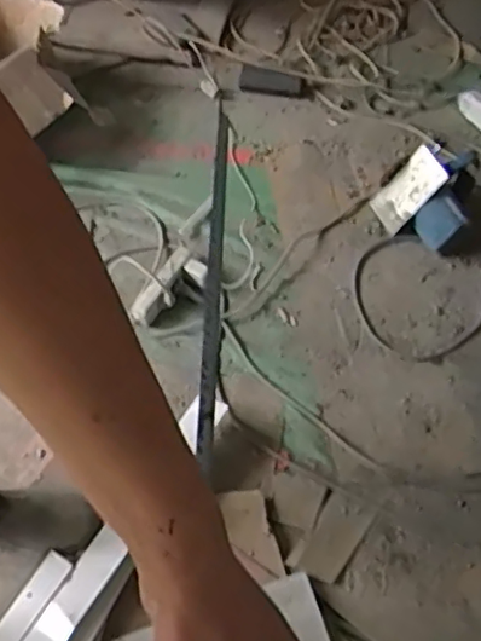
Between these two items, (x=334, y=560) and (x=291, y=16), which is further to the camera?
(x=291, y=16)

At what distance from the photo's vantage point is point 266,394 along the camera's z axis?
1.313m

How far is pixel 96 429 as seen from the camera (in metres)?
0.336

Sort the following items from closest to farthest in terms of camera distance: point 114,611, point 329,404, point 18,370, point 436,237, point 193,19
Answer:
point 18,370 < point 114,611 < point 329,404 < point 436,237 < point 193,19

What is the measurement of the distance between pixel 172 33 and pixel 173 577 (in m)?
1.658

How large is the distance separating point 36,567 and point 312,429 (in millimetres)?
514

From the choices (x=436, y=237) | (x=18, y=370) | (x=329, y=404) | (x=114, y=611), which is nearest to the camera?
(x=18, y=370)

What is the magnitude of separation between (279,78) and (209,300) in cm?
68.2

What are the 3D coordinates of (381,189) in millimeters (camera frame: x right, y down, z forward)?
(315, -294, 1563)

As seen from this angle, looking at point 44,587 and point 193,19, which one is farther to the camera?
point 193,19

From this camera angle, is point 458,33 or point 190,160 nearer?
point 190,160

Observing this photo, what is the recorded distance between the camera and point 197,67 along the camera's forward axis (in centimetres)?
177.8

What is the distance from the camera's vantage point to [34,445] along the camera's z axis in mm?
1251

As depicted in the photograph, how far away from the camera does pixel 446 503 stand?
1.199 meters

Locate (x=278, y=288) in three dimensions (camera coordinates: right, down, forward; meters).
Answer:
(0.078, -0.066, 1.440)

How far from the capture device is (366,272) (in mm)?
1471

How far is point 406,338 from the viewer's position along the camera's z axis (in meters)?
1.374

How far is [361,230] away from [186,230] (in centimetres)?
38.5

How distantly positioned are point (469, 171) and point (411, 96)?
0.413 metres

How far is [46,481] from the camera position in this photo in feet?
4.126

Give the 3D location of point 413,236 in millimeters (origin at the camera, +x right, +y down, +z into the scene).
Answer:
(372, -181, 1503)

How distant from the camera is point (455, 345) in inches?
53.45
